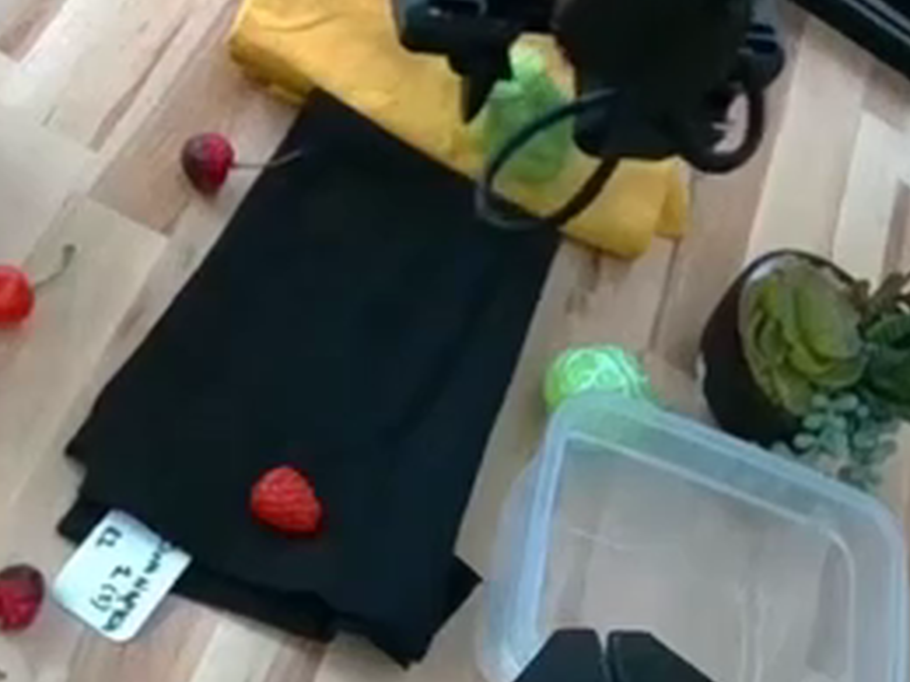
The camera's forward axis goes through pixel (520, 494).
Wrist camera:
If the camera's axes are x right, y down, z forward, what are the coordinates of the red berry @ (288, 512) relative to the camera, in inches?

(-3.6, 0.3, 17.8)

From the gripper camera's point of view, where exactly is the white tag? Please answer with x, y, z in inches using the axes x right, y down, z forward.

(-6.0, 1.2, 17.0)

